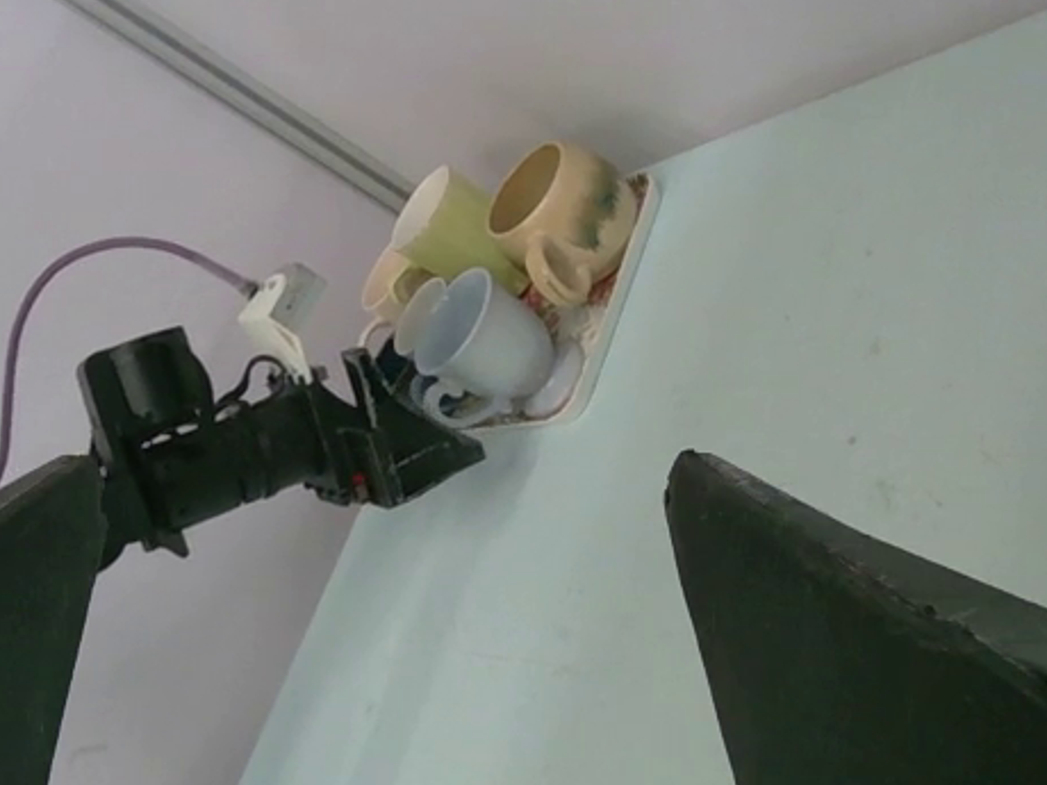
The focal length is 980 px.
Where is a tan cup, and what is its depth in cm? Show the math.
Location: (563, 203)
Edges: (515, 170), (615, 270)
Size in pixels = √((615 − 515)² + (270 − 170)²) = 141 px
Actual size ≈ 10.9 cm
Depth = focal length × actual size ÷ size in pixels = 980 × 10.9 ÷ 141 = 75.8 cm
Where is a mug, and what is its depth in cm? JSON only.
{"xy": [442, 237], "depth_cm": 79.6}
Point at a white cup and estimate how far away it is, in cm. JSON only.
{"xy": [483, 346], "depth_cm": 67.2}
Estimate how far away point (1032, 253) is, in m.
0.43
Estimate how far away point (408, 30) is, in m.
0.77
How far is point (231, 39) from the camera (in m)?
0.90
